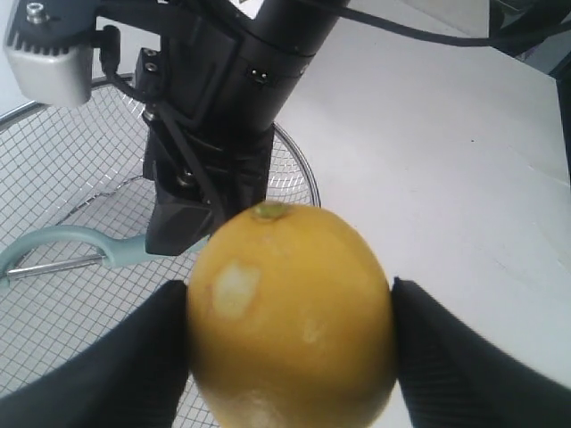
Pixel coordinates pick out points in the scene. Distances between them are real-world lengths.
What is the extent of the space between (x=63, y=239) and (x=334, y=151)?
253 millimetres

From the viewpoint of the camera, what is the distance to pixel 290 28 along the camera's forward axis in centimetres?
16.0

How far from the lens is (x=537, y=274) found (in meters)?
0.410

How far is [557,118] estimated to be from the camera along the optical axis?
58.1 centimetres

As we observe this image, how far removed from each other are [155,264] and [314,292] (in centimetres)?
22.7

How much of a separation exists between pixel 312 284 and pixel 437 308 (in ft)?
0.094

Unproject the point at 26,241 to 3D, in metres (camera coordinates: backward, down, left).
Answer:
(-0.263, 0.028, 0.153)

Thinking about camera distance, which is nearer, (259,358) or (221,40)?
(259,358)

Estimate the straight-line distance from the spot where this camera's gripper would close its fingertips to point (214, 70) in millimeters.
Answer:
98

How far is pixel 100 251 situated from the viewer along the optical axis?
0.942ft

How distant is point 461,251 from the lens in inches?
15.84

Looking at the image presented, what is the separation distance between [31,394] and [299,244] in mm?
57

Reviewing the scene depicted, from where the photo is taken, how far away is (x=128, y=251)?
0.275 meters

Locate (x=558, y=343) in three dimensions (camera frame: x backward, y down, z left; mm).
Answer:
(-370, 125, -229)

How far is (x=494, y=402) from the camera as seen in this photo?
0.065m

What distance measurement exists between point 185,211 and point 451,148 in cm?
37.2

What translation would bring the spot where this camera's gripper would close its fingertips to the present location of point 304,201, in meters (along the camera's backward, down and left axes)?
(-0.186, -0.026, -0.013)

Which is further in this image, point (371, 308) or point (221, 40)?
point (221, 40)

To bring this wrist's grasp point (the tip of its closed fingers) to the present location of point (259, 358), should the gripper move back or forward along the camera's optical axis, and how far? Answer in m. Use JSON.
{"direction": "back", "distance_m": 0.027}

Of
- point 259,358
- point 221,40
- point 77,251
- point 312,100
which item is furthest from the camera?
point 312,100

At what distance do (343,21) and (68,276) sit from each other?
462mm

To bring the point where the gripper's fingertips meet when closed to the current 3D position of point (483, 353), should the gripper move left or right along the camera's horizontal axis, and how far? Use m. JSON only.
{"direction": "right", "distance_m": 0.035}

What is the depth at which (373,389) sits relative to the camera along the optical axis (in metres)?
0.097

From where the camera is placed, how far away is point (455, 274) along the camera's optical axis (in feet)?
1.263

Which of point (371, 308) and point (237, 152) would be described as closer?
point (371, 308)

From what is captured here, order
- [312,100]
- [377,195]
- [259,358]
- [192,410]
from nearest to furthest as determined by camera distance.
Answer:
[259,358] < [192,410] < [377,195] < [312,100]

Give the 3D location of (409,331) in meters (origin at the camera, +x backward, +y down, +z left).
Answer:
(-0.101, 0.031, -0.029)
